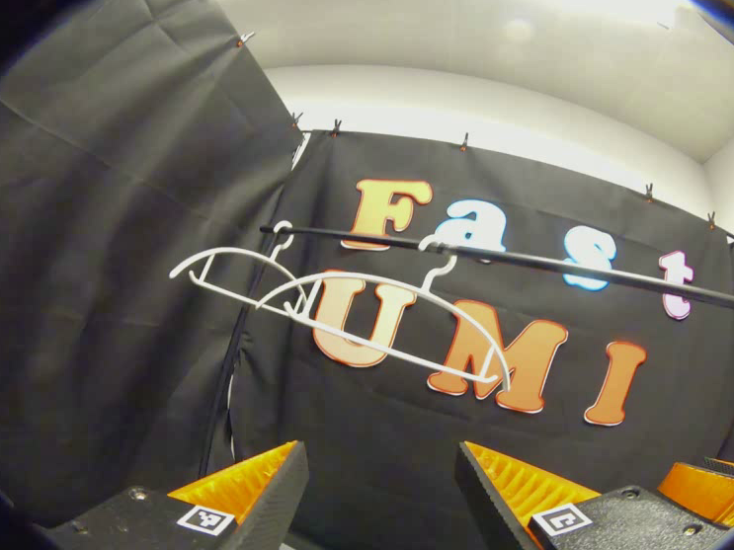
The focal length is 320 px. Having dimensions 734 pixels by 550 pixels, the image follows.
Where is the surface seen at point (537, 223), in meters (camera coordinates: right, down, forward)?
(0.417, -0.150, 0.688)

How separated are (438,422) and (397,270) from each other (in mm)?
405

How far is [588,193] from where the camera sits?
68.5 centimetres

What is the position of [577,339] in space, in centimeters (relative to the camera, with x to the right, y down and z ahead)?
(47.9, 16.0, 59.1)

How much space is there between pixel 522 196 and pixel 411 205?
11.32 inches

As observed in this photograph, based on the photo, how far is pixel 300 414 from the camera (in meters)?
0.667

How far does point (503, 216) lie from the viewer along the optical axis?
0.707 metres

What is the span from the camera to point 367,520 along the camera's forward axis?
0.558 meters

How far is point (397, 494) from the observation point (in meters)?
0.570

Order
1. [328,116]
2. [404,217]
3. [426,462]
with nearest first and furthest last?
[426,462] < [404,217] < [328,116]

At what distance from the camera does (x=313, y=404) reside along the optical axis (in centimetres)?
66.8

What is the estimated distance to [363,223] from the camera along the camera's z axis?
0.765 metres

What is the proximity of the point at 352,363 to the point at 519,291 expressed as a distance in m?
0.419

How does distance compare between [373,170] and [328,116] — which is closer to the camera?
[373,170]

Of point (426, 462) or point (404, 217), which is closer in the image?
point (426, 462)

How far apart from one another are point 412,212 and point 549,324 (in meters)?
0.440

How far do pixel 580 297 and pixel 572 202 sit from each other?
0.290 metres

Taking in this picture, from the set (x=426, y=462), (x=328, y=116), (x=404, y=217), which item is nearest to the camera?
(x=426, y=462)

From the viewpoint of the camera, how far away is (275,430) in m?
0.684

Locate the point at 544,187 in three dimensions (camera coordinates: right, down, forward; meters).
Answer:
(0.462, -0.272, 0.710)

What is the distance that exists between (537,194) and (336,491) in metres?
0.993

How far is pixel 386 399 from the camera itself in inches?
25.20

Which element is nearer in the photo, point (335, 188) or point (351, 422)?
point (351, 422)
